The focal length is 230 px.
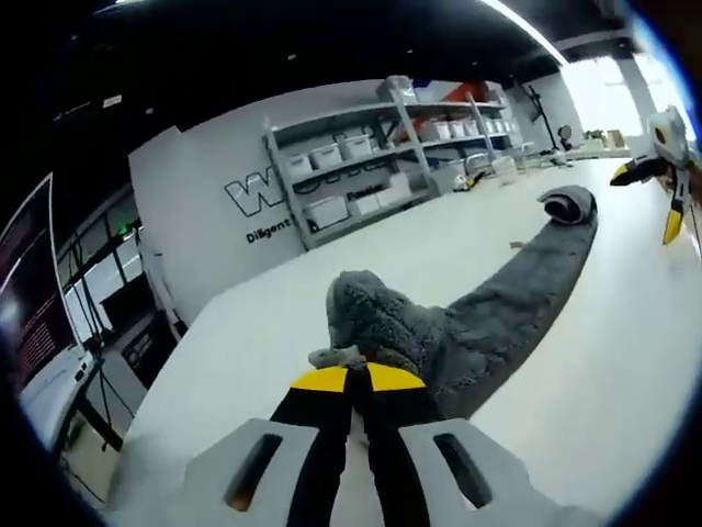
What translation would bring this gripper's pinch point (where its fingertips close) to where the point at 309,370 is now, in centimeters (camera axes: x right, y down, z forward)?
(-4.8, 6.9, 11.1)

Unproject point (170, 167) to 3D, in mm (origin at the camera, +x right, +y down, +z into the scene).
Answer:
(-2090, -1079, 1844)

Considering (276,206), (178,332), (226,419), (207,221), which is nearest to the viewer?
(226,419)

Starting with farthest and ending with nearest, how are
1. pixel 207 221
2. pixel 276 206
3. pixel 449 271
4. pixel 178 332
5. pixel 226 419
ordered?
1. pixel 276 206
2. pixel 207 221
3. pixel 178 332
4. pixel 449 271
5. pixel 226 419

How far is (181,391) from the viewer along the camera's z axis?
0.248 m

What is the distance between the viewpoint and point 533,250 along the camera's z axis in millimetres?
239

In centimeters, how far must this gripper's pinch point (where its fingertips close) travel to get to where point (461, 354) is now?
8.2

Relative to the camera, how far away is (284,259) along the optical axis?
2.581 m

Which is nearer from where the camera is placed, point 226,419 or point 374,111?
point 226,419

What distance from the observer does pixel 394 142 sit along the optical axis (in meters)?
2.911

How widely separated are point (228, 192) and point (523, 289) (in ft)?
8.911

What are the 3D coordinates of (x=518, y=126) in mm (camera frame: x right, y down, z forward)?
(3578, -2983, 3501)

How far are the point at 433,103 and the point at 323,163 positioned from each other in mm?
1759

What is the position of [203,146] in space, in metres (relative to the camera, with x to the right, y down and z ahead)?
(-1.752, -1.342, 2.017)

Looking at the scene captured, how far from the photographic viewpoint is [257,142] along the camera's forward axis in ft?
7.585

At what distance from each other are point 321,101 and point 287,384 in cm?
325.1

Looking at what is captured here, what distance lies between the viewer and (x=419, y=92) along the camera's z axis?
238.1 centimetres

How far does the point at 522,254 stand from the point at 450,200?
841 mm

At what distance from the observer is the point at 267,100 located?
7.452 feet

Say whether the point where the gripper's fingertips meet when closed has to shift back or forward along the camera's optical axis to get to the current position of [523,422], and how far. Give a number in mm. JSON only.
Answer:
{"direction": "back", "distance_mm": 34}

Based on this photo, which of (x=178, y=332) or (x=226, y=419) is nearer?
(x=226, y=419)

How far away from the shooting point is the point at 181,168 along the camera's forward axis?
6.304ft

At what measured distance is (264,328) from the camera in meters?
0.390

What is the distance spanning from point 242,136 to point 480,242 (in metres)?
2.806

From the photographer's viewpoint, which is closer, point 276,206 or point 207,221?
point 207,221

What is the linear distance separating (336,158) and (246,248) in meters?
1.373

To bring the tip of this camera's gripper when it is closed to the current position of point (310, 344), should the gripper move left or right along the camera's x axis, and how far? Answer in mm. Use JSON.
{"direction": "left", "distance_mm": 56}
